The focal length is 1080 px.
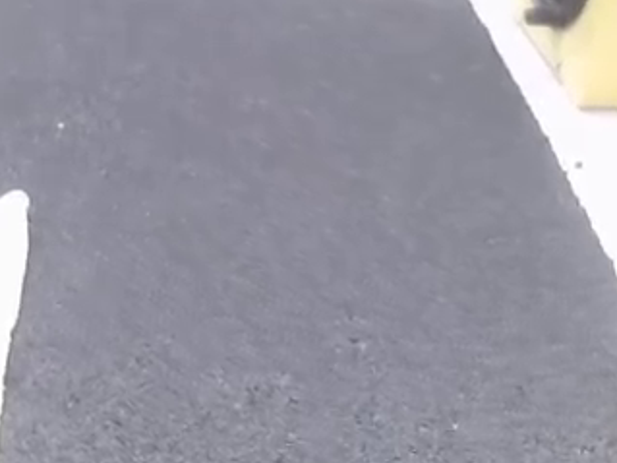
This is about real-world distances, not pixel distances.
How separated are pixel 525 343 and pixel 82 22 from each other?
35.1 centimetres

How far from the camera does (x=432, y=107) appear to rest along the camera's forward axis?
56.9cm

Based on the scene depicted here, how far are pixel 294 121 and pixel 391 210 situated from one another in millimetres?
89

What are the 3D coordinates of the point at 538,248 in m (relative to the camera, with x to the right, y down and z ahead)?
(0.102, 0.008, 0.467)

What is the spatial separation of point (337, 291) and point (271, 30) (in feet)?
0.825

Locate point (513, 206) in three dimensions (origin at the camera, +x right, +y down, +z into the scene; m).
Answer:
(0.096, -0.011, 0.494)

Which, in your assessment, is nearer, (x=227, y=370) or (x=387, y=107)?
(x=227, y=370)

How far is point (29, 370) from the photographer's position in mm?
379

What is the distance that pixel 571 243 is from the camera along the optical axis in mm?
473

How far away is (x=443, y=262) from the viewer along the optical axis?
1.494 feet

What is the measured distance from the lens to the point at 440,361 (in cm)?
40.2

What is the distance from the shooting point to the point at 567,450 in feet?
1.198

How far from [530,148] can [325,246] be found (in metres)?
0.143

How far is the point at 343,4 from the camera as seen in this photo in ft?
2.211

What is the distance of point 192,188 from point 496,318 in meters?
0.153

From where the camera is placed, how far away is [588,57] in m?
0.588

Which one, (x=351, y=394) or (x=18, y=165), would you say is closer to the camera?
(x=351, y=394)

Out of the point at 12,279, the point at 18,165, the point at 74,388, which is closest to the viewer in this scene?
the point at 74,388

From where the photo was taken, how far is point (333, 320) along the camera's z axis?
16.45 inches

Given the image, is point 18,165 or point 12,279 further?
point 18,165

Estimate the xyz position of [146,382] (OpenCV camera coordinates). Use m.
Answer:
(-0.058, 0.055, 0.381)

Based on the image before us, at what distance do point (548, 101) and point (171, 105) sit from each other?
218 millimetres

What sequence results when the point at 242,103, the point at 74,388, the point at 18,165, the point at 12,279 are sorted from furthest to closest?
the point at 242,103
the point at 18,165
the point at 12,279
the point at 74,388
